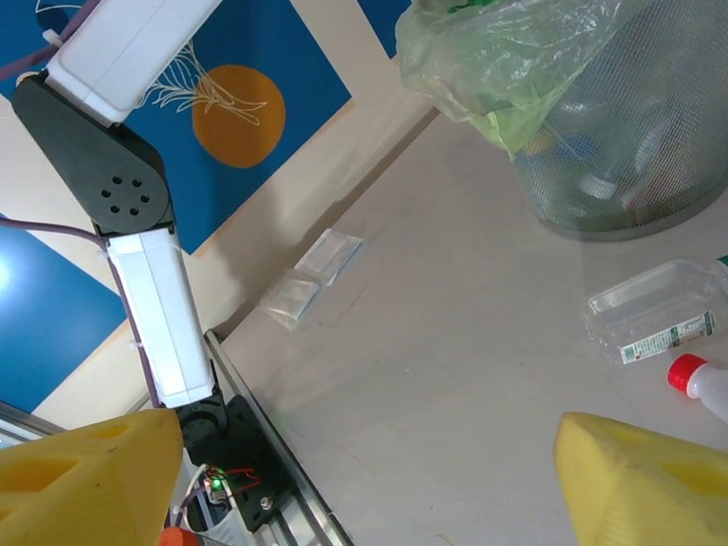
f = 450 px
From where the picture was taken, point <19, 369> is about 68 cm away.
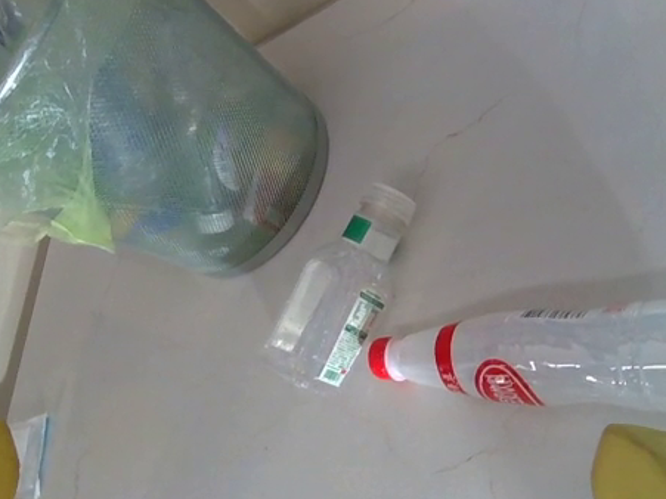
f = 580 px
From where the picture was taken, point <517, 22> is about 48 cm away.
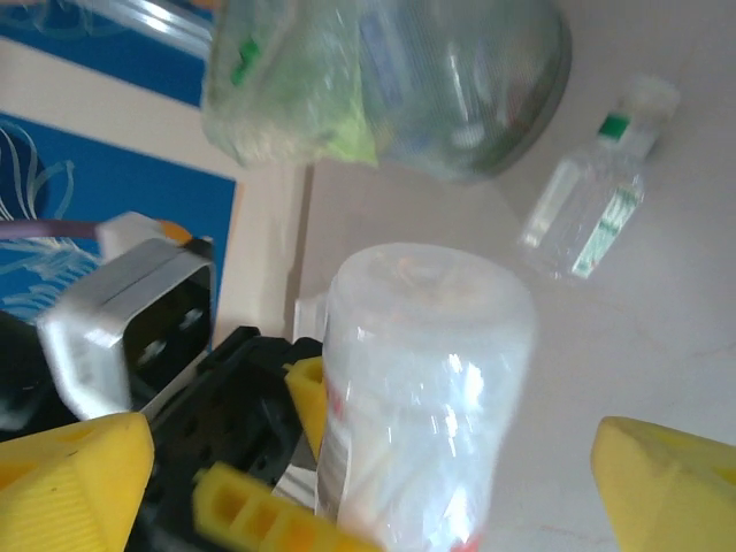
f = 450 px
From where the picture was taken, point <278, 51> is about 30 cm away.
